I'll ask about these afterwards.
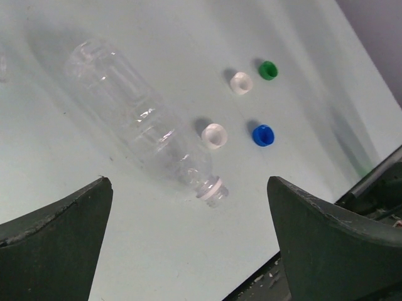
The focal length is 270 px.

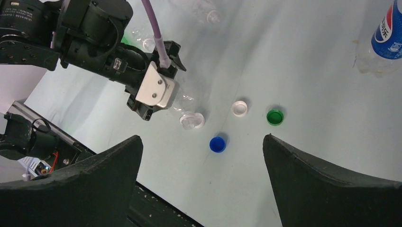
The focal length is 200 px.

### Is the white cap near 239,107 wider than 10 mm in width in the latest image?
Yes

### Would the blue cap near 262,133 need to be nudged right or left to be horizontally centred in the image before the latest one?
Left

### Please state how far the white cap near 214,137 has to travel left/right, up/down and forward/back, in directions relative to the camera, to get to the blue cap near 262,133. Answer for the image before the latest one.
Right by 73 mm / up by 8 mm / forward by 40 mm

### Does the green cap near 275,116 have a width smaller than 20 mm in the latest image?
No

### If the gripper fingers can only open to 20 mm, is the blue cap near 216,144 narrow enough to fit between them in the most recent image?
No

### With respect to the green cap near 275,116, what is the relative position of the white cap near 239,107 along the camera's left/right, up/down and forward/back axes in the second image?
Left by 63 mm / up by 19 mm / forward by 31 mm

